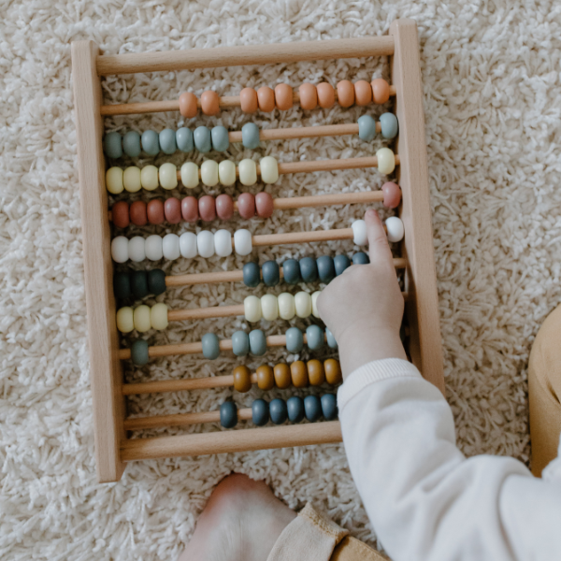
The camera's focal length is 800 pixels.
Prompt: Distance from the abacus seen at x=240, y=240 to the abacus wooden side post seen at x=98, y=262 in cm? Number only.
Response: 9.8

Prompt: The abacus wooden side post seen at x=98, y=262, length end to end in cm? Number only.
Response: 29.5

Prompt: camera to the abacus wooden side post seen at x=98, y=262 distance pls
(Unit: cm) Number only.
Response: 53.5

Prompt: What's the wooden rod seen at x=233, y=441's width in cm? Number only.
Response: 1.4

